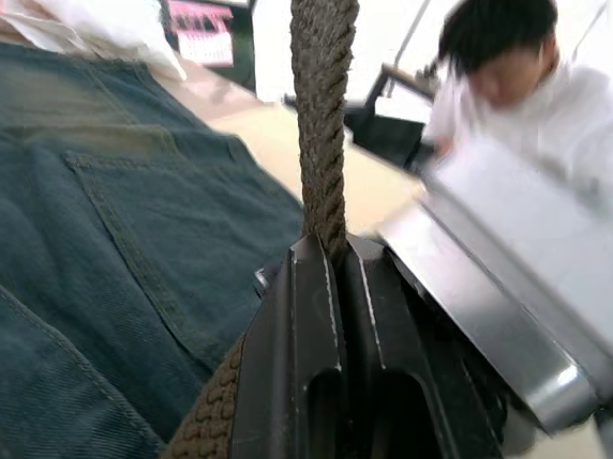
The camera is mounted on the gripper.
What's the depth to pixel column 570, row 249? Use cm. -> 6.6 cm.
Compute the depth of pixel column 32, row 36 in camera coordinates. Use cm. -> 40.6 cm.
how far is pixel column 570, row 249 from the braided belt seen at column 325, row 92 in real life
Use cm. -> 5.0 cm.
How much farther into the scene does pixel column 77, row 144 lie than the braided belt seen at column 325, row 92? Use cm. -> 21.1 cm.
Which lies at the greater depth: the person seen at column 512, row 61 or pixel column 164, row 171? -> The person seen at column 512, row 61.
How much further from the camera does pixel column 209, row 240 appear to be than pixel column 265, row 320? Use cm. -> 20.7 cm.
